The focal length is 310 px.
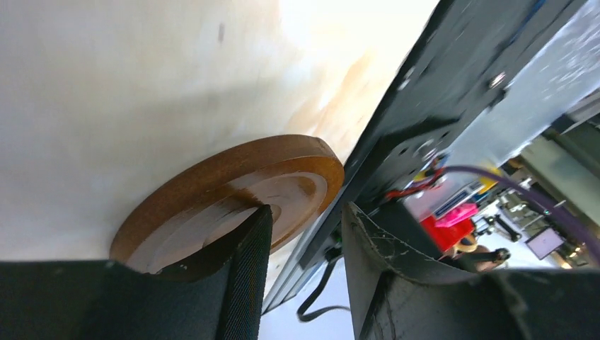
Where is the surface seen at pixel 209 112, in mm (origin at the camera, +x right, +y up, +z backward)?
(-27, 16, -85)

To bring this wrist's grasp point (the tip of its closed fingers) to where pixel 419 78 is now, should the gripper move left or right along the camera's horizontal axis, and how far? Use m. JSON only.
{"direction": "right", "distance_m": 0.050}

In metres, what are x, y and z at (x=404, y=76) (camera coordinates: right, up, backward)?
(0.041, 0.039, -0.127)

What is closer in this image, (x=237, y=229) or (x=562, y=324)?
(x=562, y=324)

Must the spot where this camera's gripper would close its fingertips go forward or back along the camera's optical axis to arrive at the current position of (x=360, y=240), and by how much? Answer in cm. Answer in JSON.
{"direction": "back", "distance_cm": 5.0}

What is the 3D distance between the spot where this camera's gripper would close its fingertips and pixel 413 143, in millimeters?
76

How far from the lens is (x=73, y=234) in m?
0.093

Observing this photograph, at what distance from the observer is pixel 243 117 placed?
3.73 inches

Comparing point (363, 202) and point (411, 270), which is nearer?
point (411, 270)

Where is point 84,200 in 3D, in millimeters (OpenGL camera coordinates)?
(-62, -8, -85)

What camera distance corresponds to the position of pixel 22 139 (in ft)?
0.205

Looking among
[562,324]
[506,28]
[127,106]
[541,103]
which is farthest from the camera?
[541,103]

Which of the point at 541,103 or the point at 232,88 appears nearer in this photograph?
the point at 232,88

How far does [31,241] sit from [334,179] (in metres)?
0.116

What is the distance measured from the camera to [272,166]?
4.28 inches

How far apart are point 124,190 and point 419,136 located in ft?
0.497

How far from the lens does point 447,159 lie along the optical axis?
27.1cm

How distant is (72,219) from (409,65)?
129 mm

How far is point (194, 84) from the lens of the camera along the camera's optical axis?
0.248ft

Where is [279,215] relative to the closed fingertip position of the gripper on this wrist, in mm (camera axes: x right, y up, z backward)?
(-13, -5, -12)

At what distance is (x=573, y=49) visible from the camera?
0.225 metres

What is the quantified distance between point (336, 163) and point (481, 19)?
0.272 feet

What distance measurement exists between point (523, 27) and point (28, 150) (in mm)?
200

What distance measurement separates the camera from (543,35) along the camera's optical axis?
0.170 meters

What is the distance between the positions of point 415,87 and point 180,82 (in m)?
0.104

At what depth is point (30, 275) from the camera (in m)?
0.033

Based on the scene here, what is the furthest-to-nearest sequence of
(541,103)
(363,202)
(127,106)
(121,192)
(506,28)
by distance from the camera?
(541,103) > (363,202) > (506,28) > (121,192) > (127,106)
